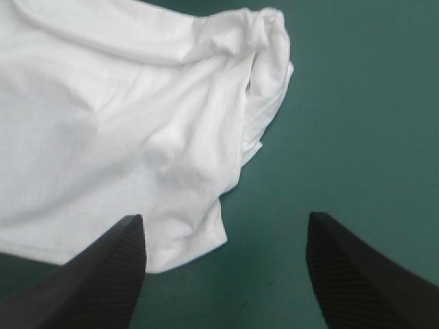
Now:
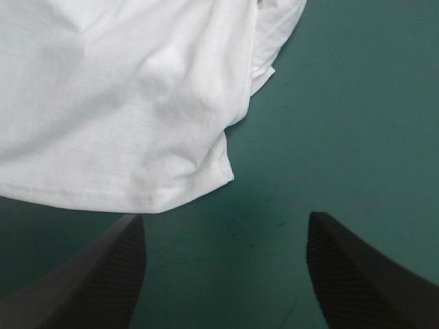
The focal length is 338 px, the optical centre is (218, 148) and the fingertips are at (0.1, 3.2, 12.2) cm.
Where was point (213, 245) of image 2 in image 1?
[208, 303]
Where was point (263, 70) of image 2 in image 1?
[251, 145]
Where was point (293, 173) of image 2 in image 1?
[282, 235]
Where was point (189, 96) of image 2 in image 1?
[188, 168]
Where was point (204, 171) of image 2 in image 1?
[201, 234]
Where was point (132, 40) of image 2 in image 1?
[139, 119]
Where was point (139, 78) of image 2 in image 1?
[144, 151]
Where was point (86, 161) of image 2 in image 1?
[93, 223]
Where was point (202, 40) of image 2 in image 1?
[199, 121]
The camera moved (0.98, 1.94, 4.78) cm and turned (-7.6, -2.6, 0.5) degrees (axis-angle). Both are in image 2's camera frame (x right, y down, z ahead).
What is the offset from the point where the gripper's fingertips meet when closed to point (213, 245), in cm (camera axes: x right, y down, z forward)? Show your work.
Same point in image 1: (208, 303)
Lens distortion: small, but the point shifts too little to triangulate reliably
Depth by eye ≈ 29.9 cm
Right of the camera = (x - centre x) × depth / focal length = (213 - 218) × 29.9 / 338 = -0.4 cm
Down from the camera = (y - centre y) × depth / focal length = (245 - 148) × 29.9 / 338 = 8.6 cm
From the fingertips = (right, down, depth) - fingertips = (-0.4, 8.6, 29.9) - (0.1, 3.2, 12.2) = (-0.5, 5.4, 17.7) cm
Between the fingers? no
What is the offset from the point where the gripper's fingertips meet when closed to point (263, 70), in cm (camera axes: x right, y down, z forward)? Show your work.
Same point in image 1: (251, 145)
Lens distortion: small
Corrected for the turn = (251, 145) rotated by (7.6, 2.6, -0.5) degrees = (267, 99)
Parallax in y = 99 - 70 = 29 px
Pixels from centre = 99 - 148 = -49 px
Depth = (focal length × move down - pixels from centre × move ahead) / parallax = (338 × 1.94 - (-49) × 4.78) / 29 = (655.72 - (-234.22)) / 29 = 889.94 / 29 = 30.7 cm
Right of the camera = (x - centre x) × depth / focal length = (263 - 218) × 30.7 / 338 = 4.1 cm
Down from the camera = (y - centre y) × depth / focal length = (70 - 148) × 30.7 / 338 = -7.1 cm
From the fingertips = (right, down, depth) - fingertips = (4.1, -7.1, 30.7) - (0.1, 3.2, 12.2) = (4.0, -10.3, 18.5) cm
Between the fingers? no
